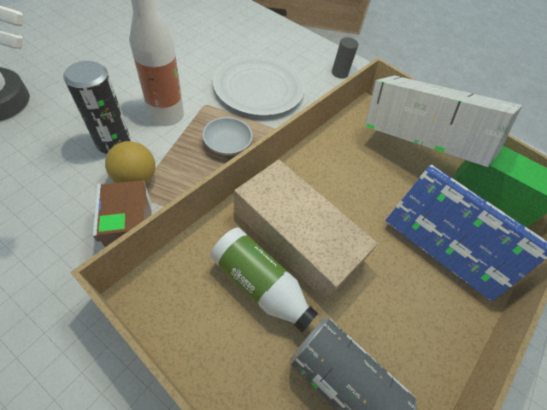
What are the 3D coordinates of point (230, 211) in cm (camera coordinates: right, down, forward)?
(-6.3, 0.9, 49.7)

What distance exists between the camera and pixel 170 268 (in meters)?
0.440

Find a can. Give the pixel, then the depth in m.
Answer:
(97, 103), 0.448 m

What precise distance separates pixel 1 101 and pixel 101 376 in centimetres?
44.6

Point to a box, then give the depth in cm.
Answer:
(467,234), 44.0 cm

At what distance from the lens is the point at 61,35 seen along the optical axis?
68.0 cm

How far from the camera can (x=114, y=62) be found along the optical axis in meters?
0.652

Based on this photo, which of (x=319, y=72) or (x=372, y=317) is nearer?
(x=372, y=317)

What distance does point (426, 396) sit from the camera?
1.283 ft

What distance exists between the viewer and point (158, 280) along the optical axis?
43.0 cm

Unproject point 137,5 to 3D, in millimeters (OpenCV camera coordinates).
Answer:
(-172, -251, 426)

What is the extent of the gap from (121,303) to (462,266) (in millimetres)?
442

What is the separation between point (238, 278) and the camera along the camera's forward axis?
405 mm

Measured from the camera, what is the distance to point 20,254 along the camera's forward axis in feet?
1.415

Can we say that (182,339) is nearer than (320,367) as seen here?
No

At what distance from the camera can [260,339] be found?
405 mm

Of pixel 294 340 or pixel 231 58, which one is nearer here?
pixel 294 340

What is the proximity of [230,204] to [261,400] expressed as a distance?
10.14 inches

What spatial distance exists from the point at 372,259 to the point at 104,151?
433 mm
